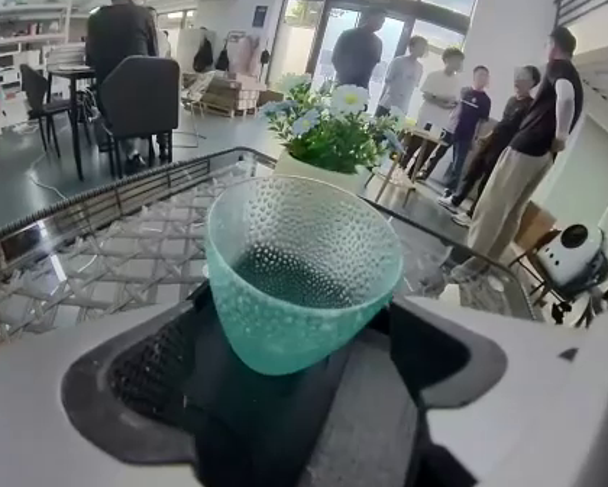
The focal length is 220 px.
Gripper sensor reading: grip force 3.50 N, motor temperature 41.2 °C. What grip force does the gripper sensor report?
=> The reported grip force is 3.50 N.
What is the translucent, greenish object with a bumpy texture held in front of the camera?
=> A glass cup
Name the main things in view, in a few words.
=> Cup, potted flowers, woven table, chairs, people, gripper
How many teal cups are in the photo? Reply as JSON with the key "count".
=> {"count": 1}
If you measured from the camera, would the table at <117, 239> or the cup at <303, 270> be closer?
=> In the comparison between the table at <117, 239> and the cup at <303, 270>, the closer to the camera is the cup.
